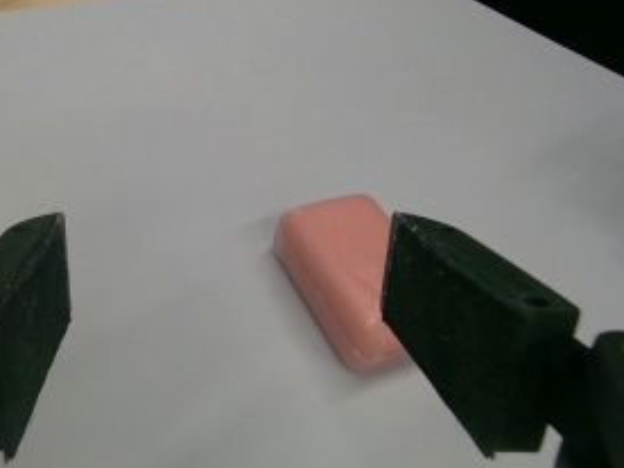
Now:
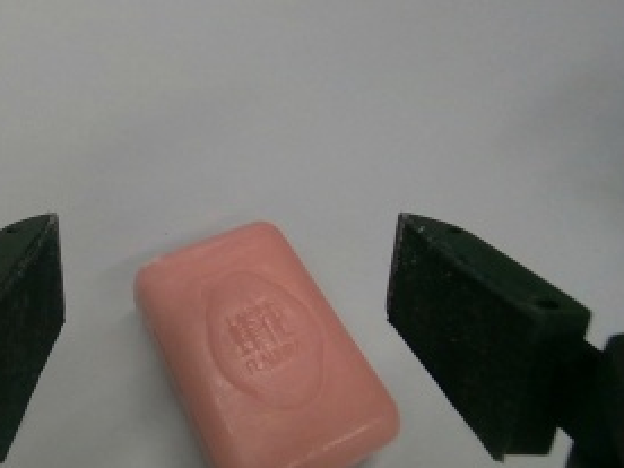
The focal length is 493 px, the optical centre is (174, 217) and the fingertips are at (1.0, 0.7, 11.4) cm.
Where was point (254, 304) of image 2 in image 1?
[361, 243]
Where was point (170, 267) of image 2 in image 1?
[305, 214]
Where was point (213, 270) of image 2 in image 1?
[332, 220]
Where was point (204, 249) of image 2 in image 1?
[326, 206]
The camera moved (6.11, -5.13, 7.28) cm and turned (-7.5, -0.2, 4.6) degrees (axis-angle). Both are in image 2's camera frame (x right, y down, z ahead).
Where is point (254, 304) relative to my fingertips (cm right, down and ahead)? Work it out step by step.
Match in image 1: (361, 243)
Lens distortion: small
Corrected for the turn = (361, 243) rotated by (7.5, 0.2, -4.6) degrees = (363, 163)
Shift in y = 163 - 304 = -141 px
Pixels from centre = 163 - 217 = -54 px
Depth = (focal length * move down - pixels from centre * move ahead) / shift = (493 * (-5.13) - (-54) * 7.28) / (-141) = (-2529.09 - (-393.12)) / (-141) = -2135.97 / (-141) = 15.1 cm
Right of the camera = (x - centre x) * depth / focal length = (254 - 174) * 15.1 / 493 = 2.5 cm
Down from the camera = (y - centre y) * depth / focal length = (304 - 217) * 15.1 / 493 = 2.7 cm
Offset = (right, down, depth) - fingertips = (2.5, 2.7, 15.1) - (1.0, 0.7, 11.4) = (1.5, 2.0, 3.7) cm
Would closing now pinch that exact spot? no
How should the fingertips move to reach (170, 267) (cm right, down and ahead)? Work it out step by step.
Match in image 1: (305, 214)
Lens distortion: small
Corrected for the turn = (305, 214) rotated by (7.5, 0.2, -4.6) degrees = (305, 138)
Shift in x = 305 - 170 = 135 px
Pixels from centre = 305 - 174 = 131 px
Depth = (focal length * move right - pixels from centre * move ahead) / shift = (493 * 6.11 - 131 * 7.28) / 135 = (3012.23 - 953.68) / 135 = 2058.55 / 135 = 15.2 cm
Right of the camera = (x - centre x) * depth / focal length = (170 - 174) * 15.2 / 493 = -0.1 cm
Down from the camera = (y - centre y) * depth / focal length = (267 - 217) * 15.2 / 493 = 1.5 cm
Offset = (right, down, depth) - fingertips = (-0.1, 1.5, 15.2) - (1.0, 0.7, 11.4) = (-1.1, 0.8, 3.8) cm
Would closing now pinch that exact spot? no
